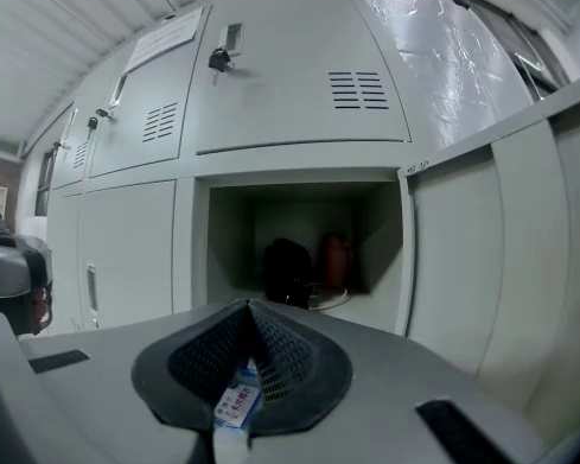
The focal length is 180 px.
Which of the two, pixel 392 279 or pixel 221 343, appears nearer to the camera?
pixel 221 343

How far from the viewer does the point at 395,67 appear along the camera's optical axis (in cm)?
17.5

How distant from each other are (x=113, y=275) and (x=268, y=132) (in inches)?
13.32

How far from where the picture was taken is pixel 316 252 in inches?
22.76

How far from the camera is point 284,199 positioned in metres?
0.54

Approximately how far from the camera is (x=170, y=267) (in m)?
0.20

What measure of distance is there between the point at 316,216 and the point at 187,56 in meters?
0.53

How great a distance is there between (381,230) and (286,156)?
270 millimetres

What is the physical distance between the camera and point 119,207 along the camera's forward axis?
0.21m

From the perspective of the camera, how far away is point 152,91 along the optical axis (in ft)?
0.67

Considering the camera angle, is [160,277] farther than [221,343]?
Yes

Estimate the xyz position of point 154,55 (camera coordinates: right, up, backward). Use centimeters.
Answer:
(-27.2, 37.6, -19.9)

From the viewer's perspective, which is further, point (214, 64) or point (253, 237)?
point (253, 237)

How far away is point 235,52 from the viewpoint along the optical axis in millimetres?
187

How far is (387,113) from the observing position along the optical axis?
0.18 metres

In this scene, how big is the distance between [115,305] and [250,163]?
1.091 feet

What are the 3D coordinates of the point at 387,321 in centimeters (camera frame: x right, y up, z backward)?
(17.3, -15.7, -29.5)
